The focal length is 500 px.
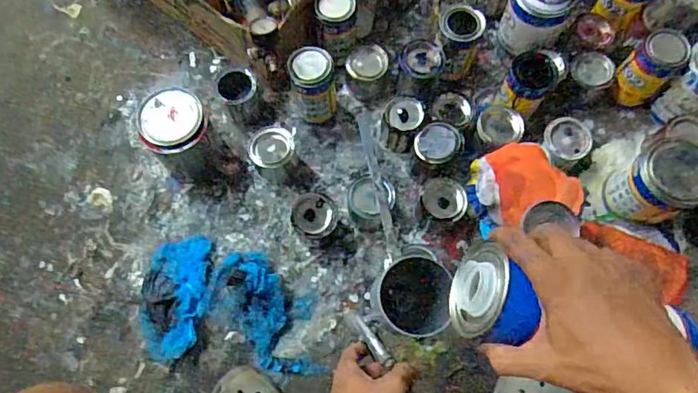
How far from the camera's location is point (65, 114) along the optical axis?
0.885 meters

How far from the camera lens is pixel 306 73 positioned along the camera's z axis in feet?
2.487

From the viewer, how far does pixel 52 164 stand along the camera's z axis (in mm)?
856

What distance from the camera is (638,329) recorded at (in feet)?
1.099

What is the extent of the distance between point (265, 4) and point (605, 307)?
79.6 centimetres

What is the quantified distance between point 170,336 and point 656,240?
31.19 inches

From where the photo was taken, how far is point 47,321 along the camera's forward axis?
76.9cm

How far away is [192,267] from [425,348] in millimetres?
381

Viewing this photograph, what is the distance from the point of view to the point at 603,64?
84.2 cm

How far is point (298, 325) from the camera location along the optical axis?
2.538 feet

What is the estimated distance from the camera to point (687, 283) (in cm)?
81.9

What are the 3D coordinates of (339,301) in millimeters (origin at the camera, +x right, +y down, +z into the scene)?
(-15, 165, 789)

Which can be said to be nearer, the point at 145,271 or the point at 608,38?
the point at 145,271

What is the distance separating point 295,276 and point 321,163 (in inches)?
7.86

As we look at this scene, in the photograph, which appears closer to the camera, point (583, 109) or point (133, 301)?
point (133, 301)

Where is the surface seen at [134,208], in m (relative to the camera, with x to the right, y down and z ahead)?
(-0.357, 0.020, 0.825)

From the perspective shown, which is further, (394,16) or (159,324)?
(394,16)

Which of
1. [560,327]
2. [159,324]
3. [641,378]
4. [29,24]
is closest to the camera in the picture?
[641,378]

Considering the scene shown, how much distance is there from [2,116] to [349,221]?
2.109 feet

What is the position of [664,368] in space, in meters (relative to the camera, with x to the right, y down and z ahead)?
(0.200, 0.109, 0.321)

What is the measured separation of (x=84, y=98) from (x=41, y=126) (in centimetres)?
8.7

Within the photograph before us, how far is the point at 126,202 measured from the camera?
83.1 centimetres

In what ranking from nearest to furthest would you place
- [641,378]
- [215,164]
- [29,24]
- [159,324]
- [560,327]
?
[641,378]
[560,327]
[159,324]
[215,164]
[29,24]
